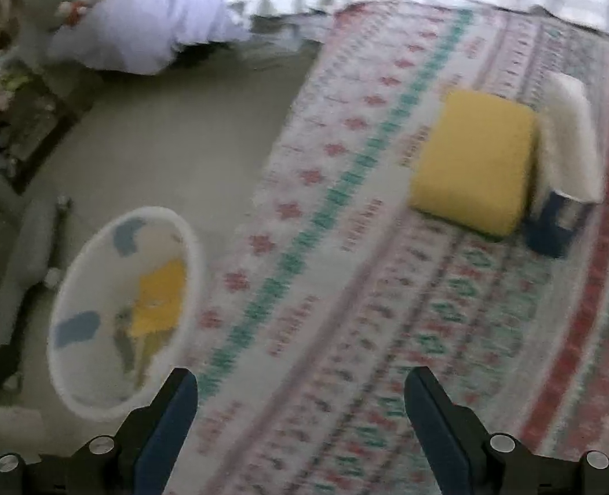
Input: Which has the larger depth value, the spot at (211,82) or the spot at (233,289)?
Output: the spot at (211,82)
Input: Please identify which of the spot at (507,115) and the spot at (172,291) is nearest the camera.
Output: the spot at (507,115)
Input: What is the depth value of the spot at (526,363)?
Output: around 14.1 cm
